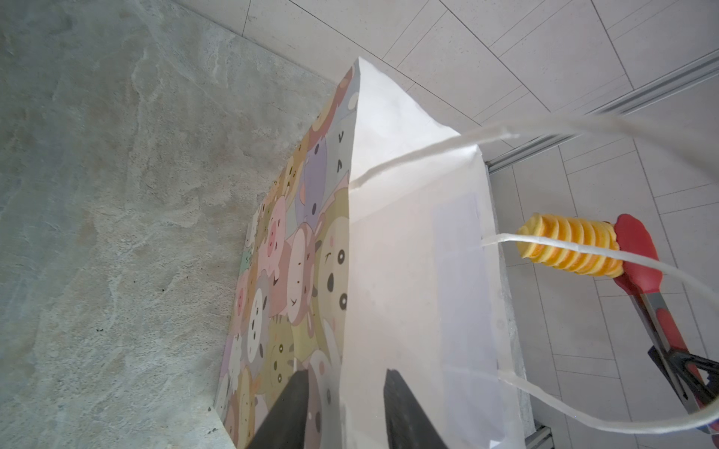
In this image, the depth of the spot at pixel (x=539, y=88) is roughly 58.5 cm.
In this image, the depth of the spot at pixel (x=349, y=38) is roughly 45.9 cm.
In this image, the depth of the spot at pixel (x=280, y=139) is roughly 40.9 cm.
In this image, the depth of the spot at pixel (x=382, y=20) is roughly 43.2 cm.
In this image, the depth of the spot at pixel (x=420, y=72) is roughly 52.9 cm.
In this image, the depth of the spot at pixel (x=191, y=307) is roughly 29.2 cm.
